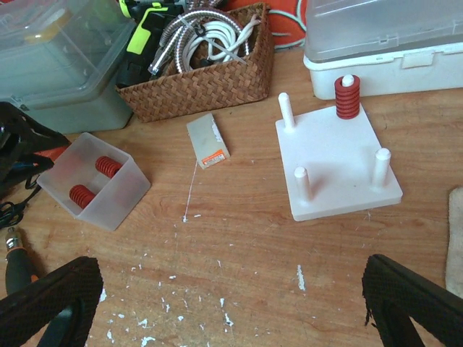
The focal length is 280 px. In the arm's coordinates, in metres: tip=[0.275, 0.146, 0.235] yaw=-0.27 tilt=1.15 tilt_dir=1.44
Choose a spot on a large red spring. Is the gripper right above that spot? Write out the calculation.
Large red spring: at (81, 195)
Going straight down, the gripper lands at: (305, 344)
Error right in the picture ≈ -0.311 m
Error up in the picture ≈ 0.206 m
Picture right, in the arm's axes = (cos(yaw), sin(yaw)) = (cos(-0.27), sin(-0.27)) = (0.964, -0.267)
Picture up, in the arm's axes = (-sin(yaw), cos(yaw)) = (0.267, 0.964)
Move = error right × picture right + error up × picture up = -0.311 × (0.964, -0.267) + 0.206 × (0.267, 0.964) = (-0.245, 0.282) m
Goal = tip + move = (0.275, 0.146) + (-0.245, 0.282) = (0.030, 0.428) m
Distance to move = √((-0.245)² + 0.282²) = 0.374 m
Lined up (within 0.02 m)? 0.374 ≥ 0.02, so no
